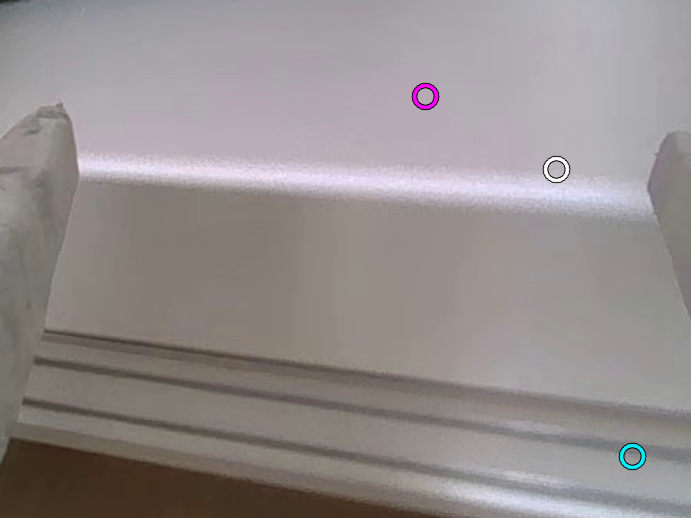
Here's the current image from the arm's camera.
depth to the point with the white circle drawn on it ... 25.9 centimeters.
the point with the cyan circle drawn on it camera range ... 65.9 centimeters.
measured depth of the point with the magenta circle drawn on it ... 27.5 centimeters.
